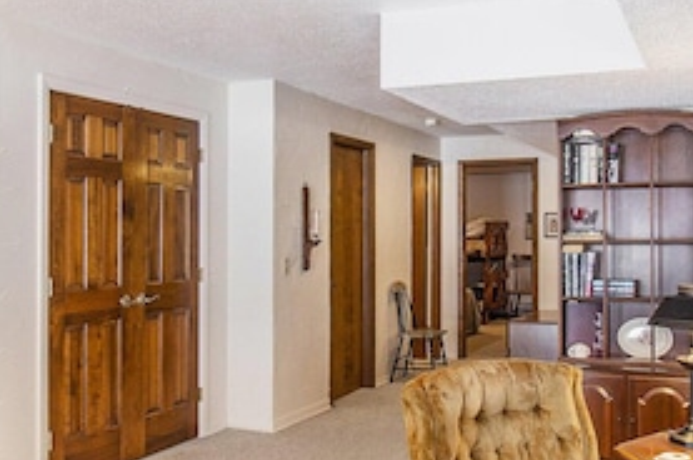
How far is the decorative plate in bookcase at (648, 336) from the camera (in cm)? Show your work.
Edges: (617, 338), (673, 339)
Actual size ≈ 32.4 cm
Size in the image = √((673 - 617)² + (339 - 338)²) = 56 px
Focal length ≈ 830 px
Distance = focal length × actual size / size in the image = 830 × 32.4 / 56 = 480.2 cm
